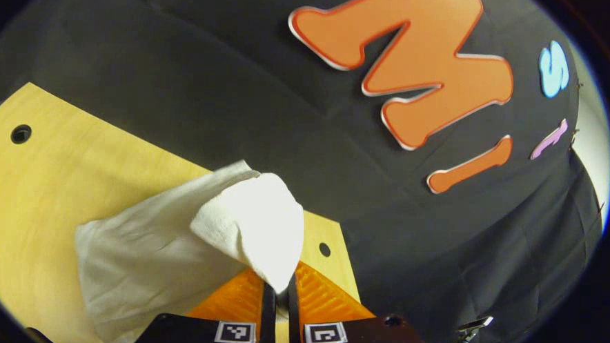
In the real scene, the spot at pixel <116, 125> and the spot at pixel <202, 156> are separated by 193 millimeters, point to point.
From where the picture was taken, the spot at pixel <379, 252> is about 833 millimeters away.
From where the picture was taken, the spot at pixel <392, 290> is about 780 millimeters away.
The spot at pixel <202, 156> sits 398 millimeters from the camera.
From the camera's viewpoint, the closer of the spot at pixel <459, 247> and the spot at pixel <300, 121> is the spot at pixel <300, 121>.
